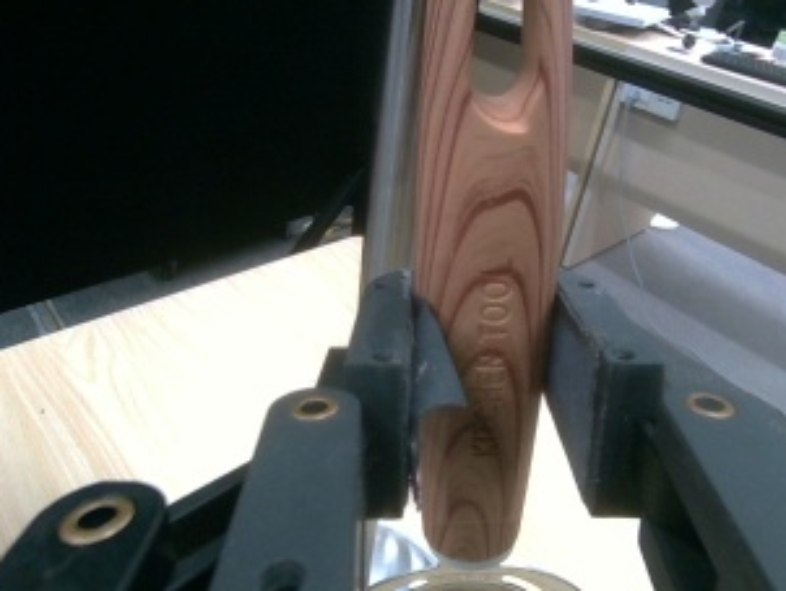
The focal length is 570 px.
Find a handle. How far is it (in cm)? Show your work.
Location: (493, 136)
Edge pixels: (417, 260), (555, 265)
Apparent size = √((555 − 417)² + (265 − 260)²) = 138 px
Physical size ≈ 2.2 cm
Depth = focal length × physical size ÷ apparent size = 570 × 2.2 ÷ 138 = 9.1 cm
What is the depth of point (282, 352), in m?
0.534
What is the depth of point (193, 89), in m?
1.138
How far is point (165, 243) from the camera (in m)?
1.299
